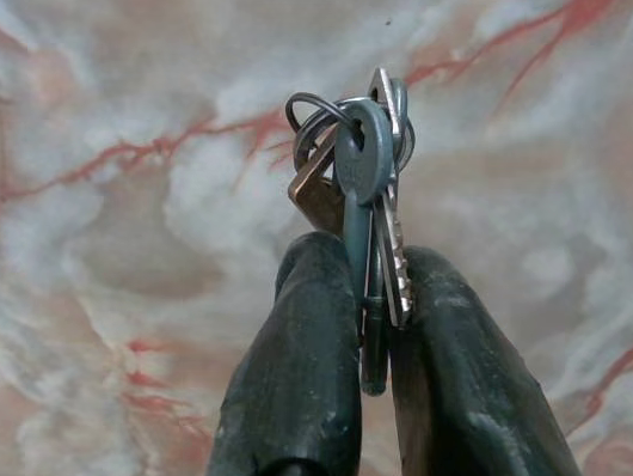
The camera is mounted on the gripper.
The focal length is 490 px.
At what distance from the camera does pixel column 532, row 206 appear? Roughly 208 mm.
Is the distance from the camera to pixel column 185, row 281 greater than the distance to pixel column 12, row 41? True or false? True
Estimate the camera's range to pixel column 244, row 75. Roughly 184 mm.
Compute the depth of pixel column 86, row 279 in camera coordinates. About 229 mm.
What depth would a depth sensor at the camera report for pixel column 66, row 165? Maybe 202 mm.
Along the viewing direction, how far away is pixel column 83, row 267? I'd estimate 226 mm.
What's the spatial distance between pixel column 532, row 206 and pixel column 244, row 75? Roughly 134 mm.
Q: distance between pixel column 185, row 281 and pixel column 66, row 165? They're about 71 mm apart.
